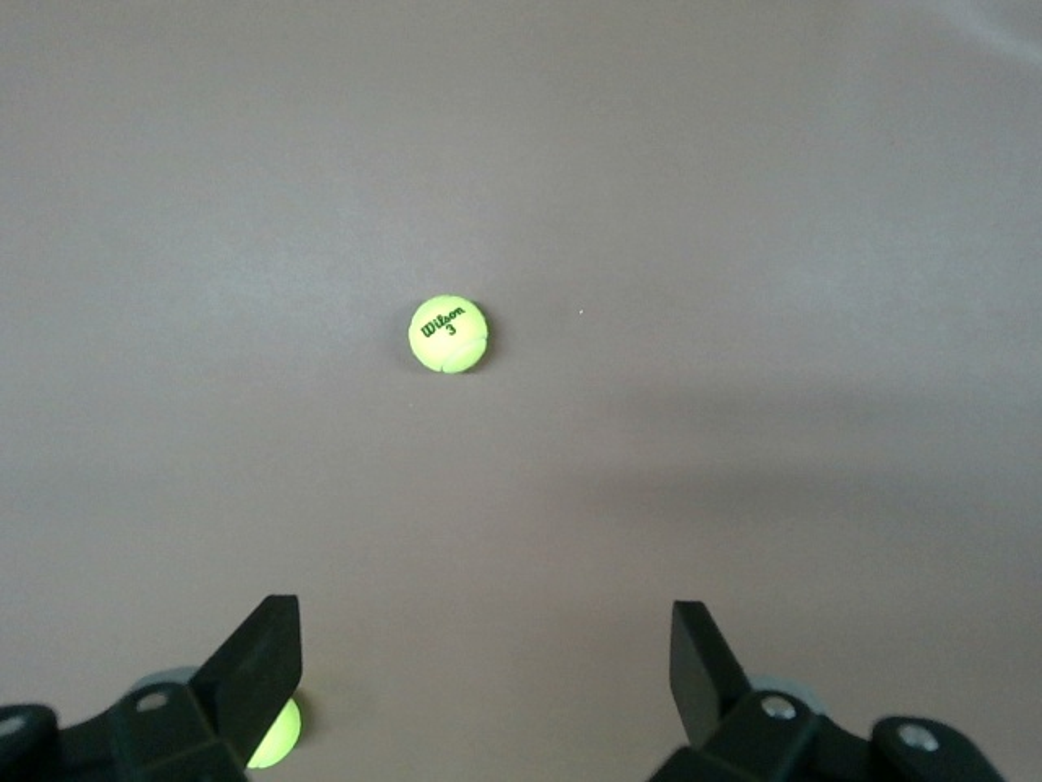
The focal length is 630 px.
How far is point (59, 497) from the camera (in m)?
0.613
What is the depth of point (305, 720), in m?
0.633
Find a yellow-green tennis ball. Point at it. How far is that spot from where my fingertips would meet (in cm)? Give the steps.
Where the fingertips would meet: pixel (486, 636), depth: about 16.4 cm
Yellow-green tennis ball: pixel (448, 334), depth: about 53.3 cm
Ahead = object depth - fingertip depth = 53.3 - 16.4 = 36.9 cm
Right of the fingertips: about -5.5 cm
Down from the fingertips: about -11.6 cm
Distance = sqrt(ahead^2 + right^2 + down^2) = sqrt(36.9^2 + (-5.5)^2 + (-11.6)^2) = 39.1 cm
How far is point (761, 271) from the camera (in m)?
0.585
